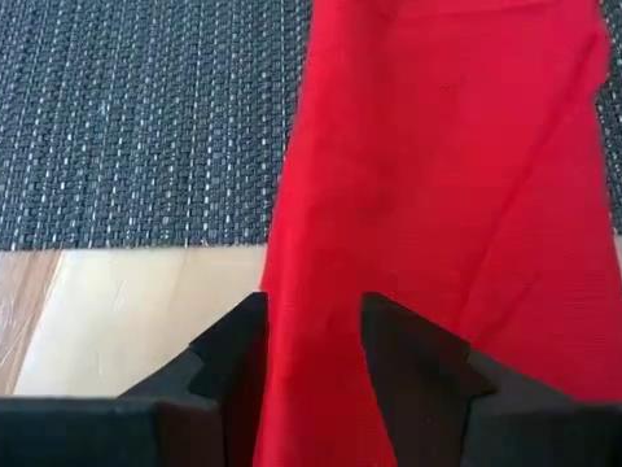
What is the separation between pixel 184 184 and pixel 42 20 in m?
0.11

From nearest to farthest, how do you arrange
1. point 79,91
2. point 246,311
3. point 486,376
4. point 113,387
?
1. point 486,376
2. point 246,311
3. point 113,387
4. point 79,91

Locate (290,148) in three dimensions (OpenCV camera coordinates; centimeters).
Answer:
(-0.8, -3.1, 15.4)

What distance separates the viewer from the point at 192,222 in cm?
14.9

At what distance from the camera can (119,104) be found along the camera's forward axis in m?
0.16

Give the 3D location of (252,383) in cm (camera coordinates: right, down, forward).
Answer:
(-1.1, 2.8, 7.7)

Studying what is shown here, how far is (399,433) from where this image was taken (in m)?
0.08

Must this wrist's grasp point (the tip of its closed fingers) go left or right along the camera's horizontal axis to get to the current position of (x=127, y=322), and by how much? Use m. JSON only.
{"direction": "left", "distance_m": 0.063}

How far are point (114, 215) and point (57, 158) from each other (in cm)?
3.5

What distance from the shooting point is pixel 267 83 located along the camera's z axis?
0.555 feet

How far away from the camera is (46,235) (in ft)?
0.47

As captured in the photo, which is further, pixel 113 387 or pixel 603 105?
pixel 603 105

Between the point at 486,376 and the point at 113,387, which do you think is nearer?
the point at 486,376

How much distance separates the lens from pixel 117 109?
163 millimetres

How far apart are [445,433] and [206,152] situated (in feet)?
0.42

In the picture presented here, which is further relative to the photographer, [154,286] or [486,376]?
[154,286]

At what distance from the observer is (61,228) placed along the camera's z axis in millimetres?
146

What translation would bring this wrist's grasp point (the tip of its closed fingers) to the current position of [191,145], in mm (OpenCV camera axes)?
(-47, -54, 49)

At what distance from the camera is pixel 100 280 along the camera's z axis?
0.14 metres

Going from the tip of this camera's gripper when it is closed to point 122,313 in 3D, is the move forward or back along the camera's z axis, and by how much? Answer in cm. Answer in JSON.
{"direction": "forward", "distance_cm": 2.7}

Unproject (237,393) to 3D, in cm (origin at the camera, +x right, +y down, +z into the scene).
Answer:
(-1.1, 2.5, 6.4)

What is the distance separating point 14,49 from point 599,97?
0.24 metres

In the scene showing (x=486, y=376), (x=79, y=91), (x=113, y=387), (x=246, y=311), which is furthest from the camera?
(x=79, y=91)

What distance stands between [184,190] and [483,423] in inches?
4.96

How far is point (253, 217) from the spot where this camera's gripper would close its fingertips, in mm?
53

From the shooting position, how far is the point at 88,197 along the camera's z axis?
15.1cm

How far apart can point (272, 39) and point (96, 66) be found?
0.247ft
